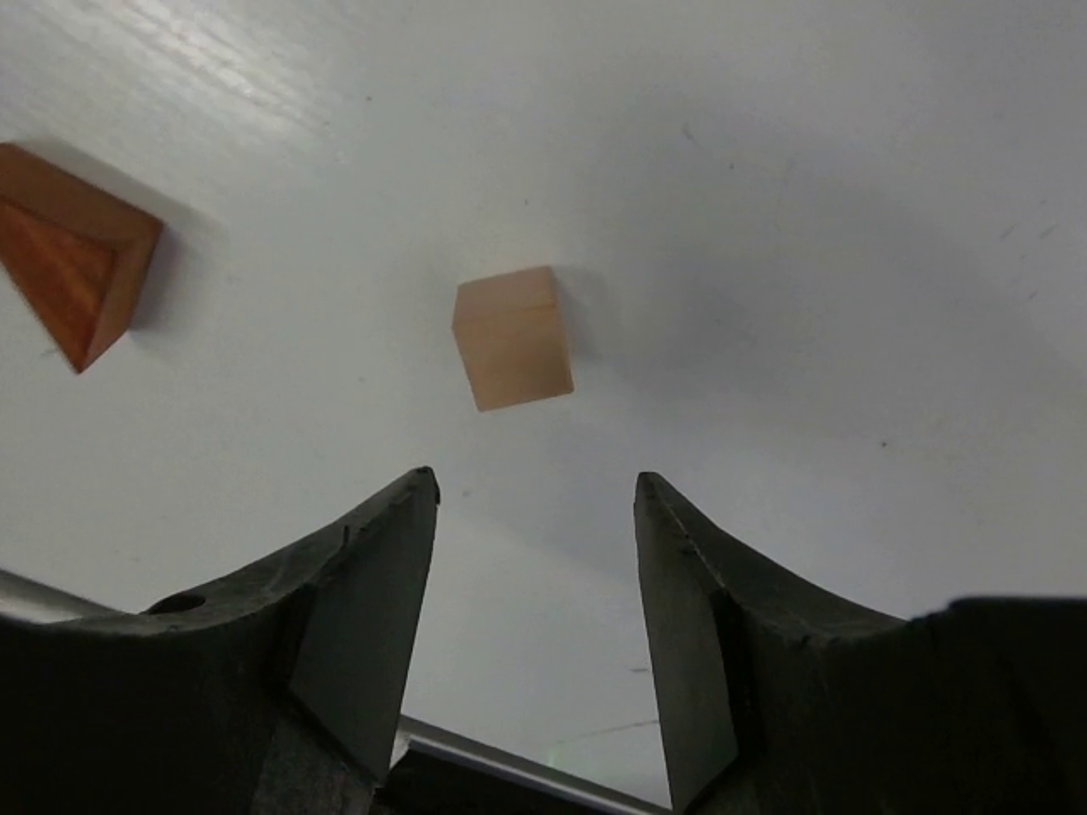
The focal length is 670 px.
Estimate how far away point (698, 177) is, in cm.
19.9
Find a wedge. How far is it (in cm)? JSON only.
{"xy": [70, 247], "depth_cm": 16.9}
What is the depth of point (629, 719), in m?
0.344
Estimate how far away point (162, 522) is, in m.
0.256
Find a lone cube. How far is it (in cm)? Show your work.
Position in the image: (513, 337)
Edges: (497, 275), (525, 401)
Size in pixels = sqrt((525 - 497)**2 + (401 - 275)**2) = 129 px
Actual size ~ 4.0 cm
Depth = focal length * actual size / size in pixels = 670 * 4.0 / 129 = 20.8 cm
